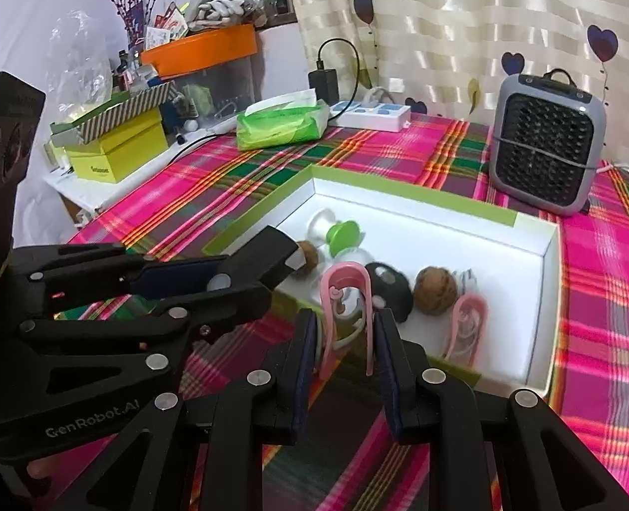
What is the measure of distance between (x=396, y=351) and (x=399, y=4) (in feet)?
1.774

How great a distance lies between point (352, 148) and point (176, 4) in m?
0.538

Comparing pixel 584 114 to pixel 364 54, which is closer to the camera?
pixel 584 114

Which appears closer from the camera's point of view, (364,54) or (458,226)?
(458,226)

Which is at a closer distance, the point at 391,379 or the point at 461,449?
the point at 461,449

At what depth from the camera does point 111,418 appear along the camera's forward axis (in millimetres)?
64

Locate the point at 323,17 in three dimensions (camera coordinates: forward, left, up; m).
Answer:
(0.463, -0.006, 0.458)

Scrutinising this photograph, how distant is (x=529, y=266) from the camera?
20.4 centimetres

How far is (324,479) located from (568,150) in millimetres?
320

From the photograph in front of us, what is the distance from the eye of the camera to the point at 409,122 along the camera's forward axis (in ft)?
1.497

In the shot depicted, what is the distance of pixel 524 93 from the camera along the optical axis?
205mm

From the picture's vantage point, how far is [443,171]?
328 mm

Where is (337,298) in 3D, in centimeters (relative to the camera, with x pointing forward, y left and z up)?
(12.6, -1.0, -1.8)

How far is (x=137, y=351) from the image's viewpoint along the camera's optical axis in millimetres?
89

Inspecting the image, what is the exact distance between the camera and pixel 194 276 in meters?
0.148

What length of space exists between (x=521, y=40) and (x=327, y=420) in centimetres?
54.6

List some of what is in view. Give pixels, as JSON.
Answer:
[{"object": "pink clip", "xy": [346, 301]}]

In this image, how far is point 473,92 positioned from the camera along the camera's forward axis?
424 mm
